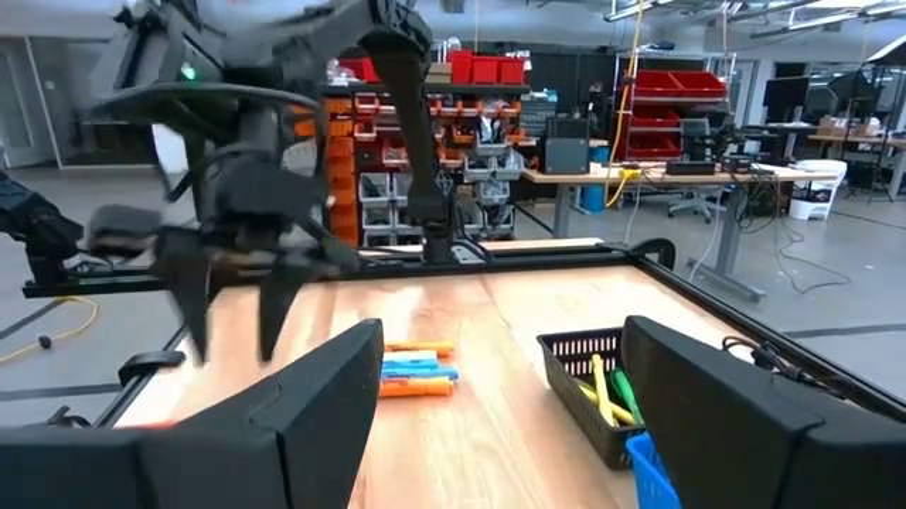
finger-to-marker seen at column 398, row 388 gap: 0.379 m
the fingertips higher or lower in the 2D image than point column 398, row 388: higher
